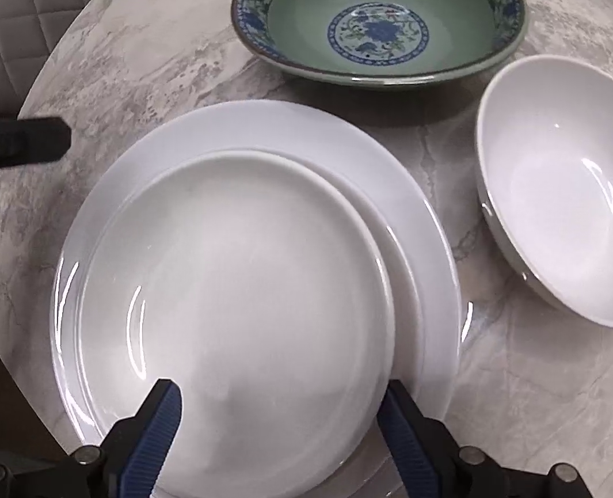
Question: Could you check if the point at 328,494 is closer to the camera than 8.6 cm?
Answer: no

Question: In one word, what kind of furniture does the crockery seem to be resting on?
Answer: Table

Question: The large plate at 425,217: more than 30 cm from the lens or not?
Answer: no

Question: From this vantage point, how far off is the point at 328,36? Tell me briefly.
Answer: 18.7 cm or so.

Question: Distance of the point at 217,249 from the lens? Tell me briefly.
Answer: Around 15.4 cm.

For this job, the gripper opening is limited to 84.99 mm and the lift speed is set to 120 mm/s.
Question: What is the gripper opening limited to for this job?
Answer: The gripper opening is limited to 84.99 mm.

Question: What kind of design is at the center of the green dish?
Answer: A round blue floral design

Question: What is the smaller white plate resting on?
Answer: The smaller white plate is resting on a larger white plate.

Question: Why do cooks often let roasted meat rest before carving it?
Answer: Resting helps the meat hold on to more of its juices when it is cut.

